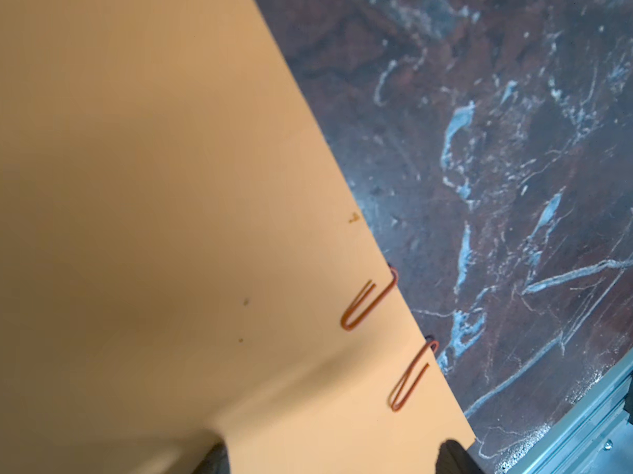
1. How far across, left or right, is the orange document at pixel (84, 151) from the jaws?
41 millimeters left
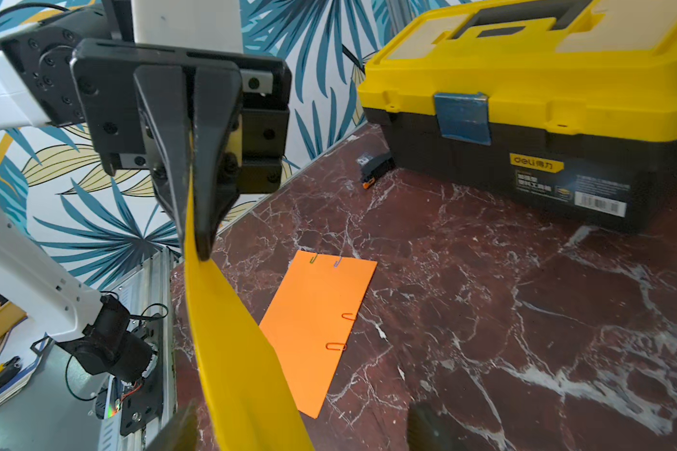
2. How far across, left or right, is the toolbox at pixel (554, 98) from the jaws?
225 millimeters right
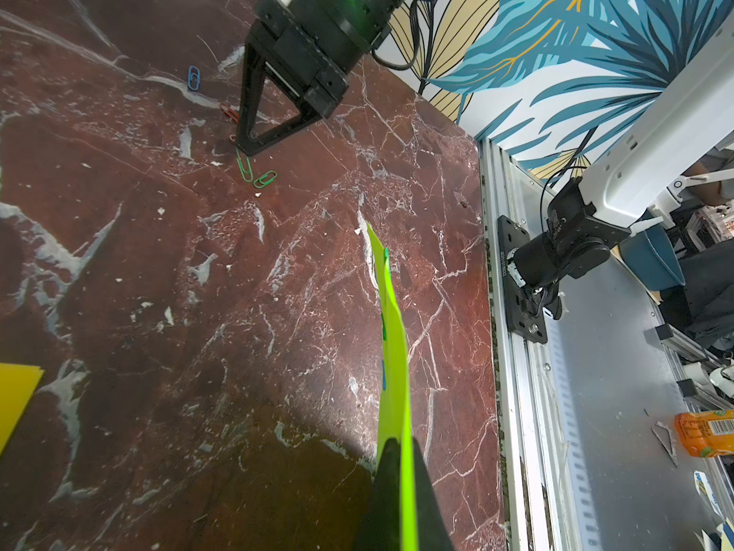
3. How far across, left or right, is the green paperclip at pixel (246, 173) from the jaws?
142 millimeters left
